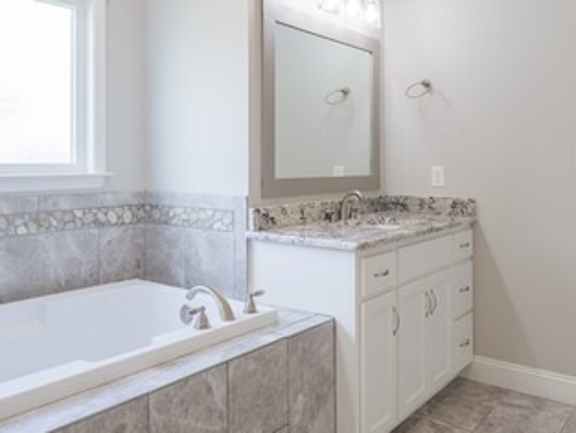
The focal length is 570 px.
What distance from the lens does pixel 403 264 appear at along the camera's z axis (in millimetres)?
2438

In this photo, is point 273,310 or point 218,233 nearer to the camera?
point 273,310

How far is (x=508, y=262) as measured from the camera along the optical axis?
3028 mm

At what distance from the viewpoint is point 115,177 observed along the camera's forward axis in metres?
2.69

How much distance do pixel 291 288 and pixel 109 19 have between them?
1.52 meters

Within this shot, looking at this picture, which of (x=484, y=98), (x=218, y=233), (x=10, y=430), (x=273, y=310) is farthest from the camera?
(x=484, y=98)

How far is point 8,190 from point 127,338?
0.81 meters

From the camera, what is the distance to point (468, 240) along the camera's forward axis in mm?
3047

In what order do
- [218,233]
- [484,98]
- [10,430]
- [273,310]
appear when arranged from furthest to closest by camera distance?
1. [484,98]
2. [218,233]
3. [273,310]
4. [10,430]

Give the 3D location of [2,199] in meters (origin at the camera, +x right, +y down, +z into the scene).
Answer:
(-1.16, -0.07, 2.26)

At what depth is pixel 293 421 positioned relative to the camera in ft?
6.52

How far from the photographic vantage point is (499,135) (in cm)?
299

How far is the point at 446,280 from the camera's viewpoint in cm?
281

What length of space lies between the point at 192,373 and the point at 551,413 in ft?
6.30

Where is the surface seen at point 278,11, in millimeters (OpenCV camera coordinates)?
(-44, -932, 2509)

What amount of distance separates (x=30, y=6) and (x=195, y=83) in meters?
0.80

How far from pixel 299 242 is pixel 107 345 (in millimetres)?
951

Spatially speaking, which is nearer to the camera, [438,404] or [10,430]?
[10,430]

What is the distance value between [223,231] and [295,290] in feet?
1.44

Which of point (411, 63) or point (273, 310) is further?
point (411, 63)

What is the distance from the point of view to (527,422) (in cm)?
269

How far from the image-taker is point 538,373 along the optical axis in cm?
298

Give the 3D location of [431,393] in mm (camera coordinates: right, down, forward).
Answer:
(633, 777, 2675)
